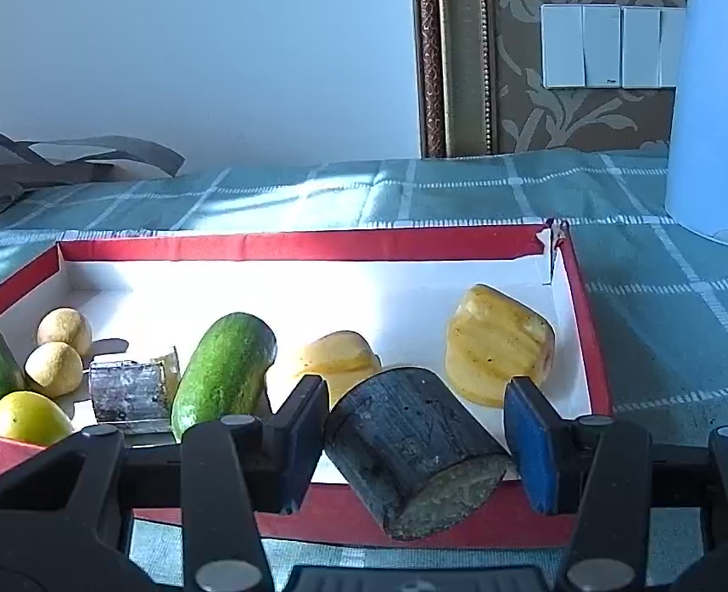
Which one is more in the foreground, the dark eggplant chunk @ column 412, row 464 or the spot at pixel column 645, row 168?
I'd say the dark eggplant chunk @ column 412, row 464.
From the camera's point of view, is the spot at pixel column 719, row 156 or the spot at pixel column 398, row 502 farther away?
Probably the spot at pixel column 719, row 156.
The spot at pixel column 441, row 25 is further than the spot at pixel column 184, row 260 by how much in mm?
Around 220 mm, I think.
